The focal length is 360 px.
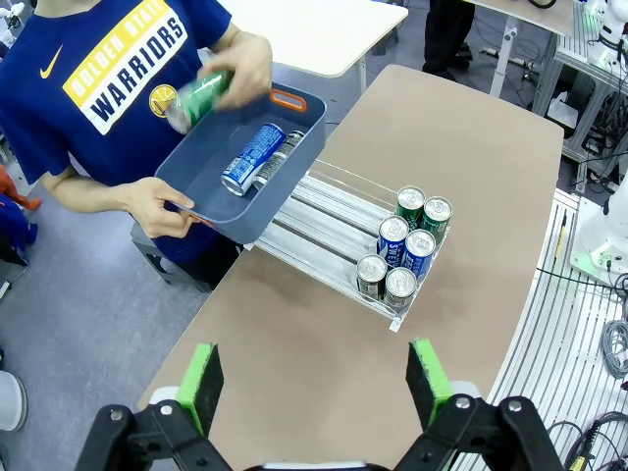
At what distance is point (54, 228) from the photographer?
212.3 centimetres

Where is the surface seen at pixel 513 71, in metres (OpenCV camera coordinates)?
(1.540, -1.304, 2.229)

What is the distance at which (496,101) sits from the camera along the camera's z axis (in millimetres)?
897

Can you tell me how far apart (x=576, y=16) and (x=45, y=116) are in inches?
99.93

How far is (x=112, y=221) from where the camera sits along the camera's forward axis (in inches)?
80.95

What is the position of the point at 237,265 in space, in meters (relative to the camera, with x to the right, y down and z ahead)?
(-0.169, 0.058, 0.763)

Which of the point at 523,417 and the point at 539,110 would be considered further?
the point at 539,110

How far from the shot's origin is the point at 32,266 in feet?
6.51

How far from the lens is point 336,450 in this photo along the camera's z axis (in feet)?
1.85

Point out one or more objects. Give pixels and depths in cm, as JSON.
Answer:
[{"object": "dispenser", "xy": [324, 210], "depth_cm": 79.5}]

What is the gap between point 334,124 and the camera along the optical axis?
213.2cm

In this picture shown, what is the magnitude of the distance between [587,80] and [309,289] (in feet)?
7.16

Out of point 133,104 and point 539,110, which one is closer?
point 133,104

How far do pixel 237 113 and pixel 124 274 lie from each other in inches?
63.49

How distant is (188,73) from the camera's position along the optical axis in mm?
602

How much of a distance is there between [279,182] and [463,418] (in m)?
0.48

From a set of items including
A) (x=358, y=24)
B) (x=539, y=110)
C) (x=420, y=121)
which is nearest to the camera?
(x=420, y=121)

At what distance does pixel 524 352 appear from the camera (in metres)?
0.70
